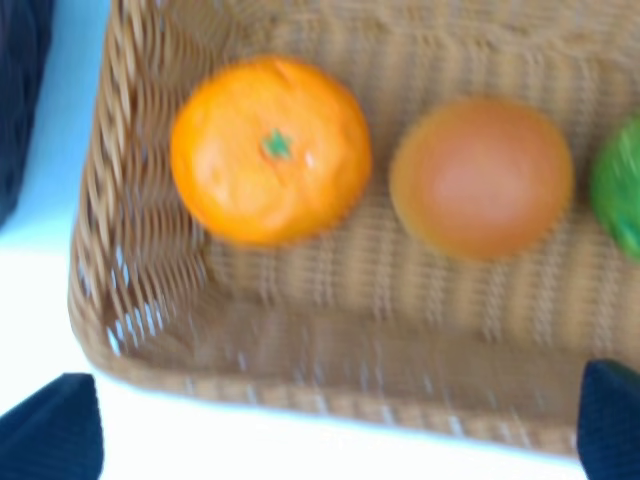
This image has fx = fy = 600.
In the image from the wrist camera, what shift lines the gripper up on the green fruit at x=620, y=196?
105 mm right, then 6 mm up
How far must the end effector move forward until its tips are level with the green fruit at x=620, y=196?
110 mm
